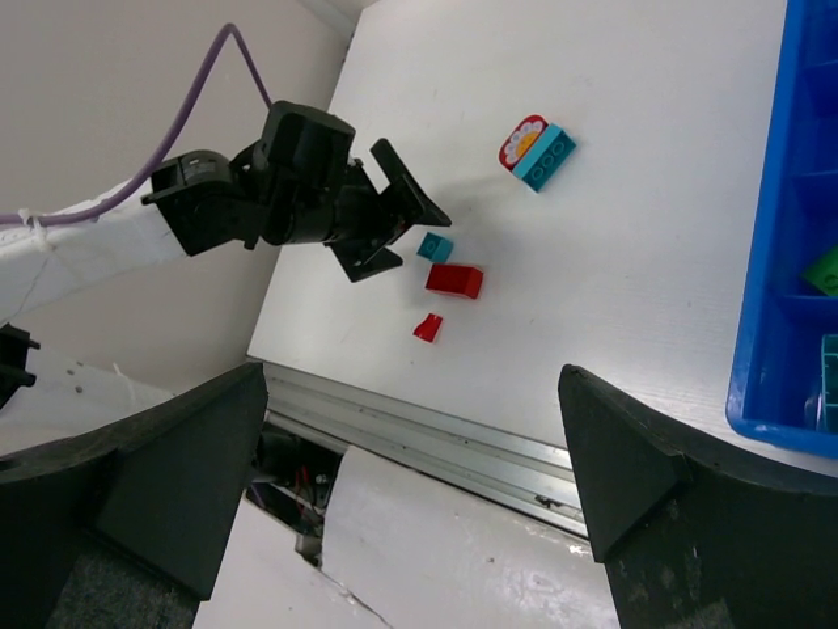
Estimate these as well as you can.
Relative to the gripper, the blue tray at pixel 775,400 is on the right.
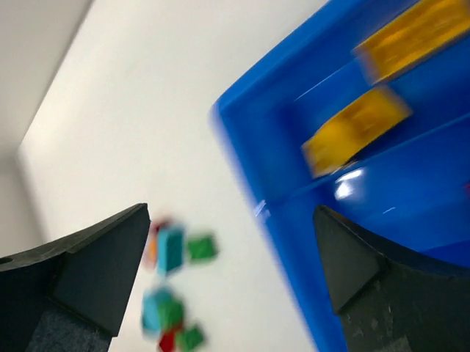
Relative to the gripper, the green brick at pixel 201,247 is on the left.
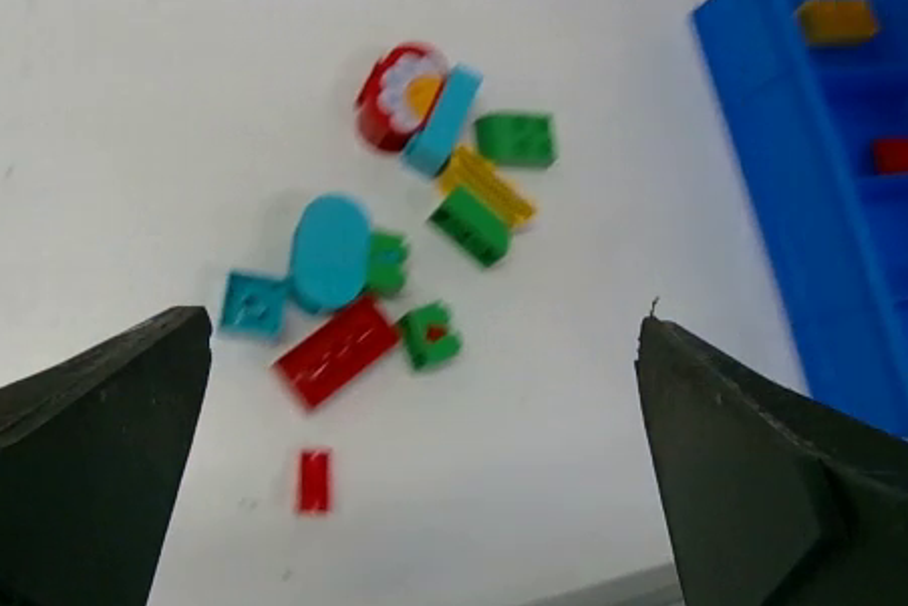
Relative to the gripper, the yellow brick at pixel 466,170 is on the right.
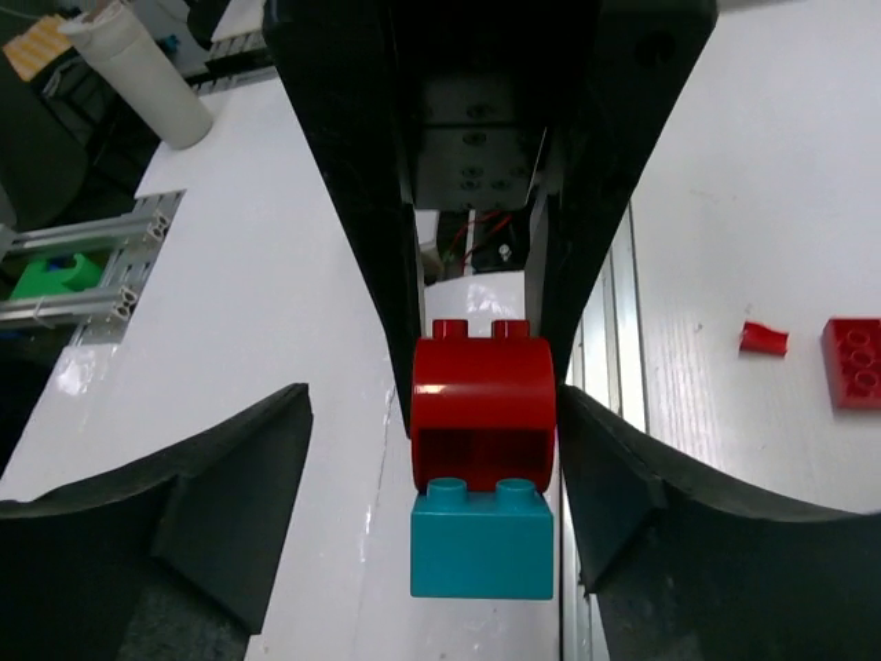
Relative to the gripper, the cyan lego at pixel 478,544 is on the right.
